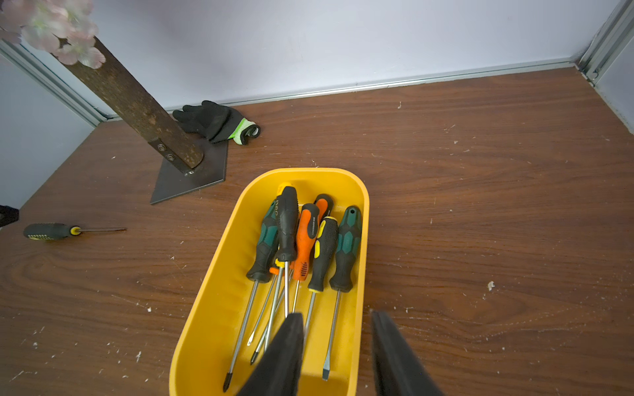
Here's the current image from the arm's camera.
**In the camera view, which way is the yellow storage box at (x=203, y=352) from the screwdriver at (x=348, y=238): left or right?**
left

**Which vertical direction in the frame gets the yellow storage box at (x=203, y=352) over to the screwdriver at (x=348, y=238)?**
up

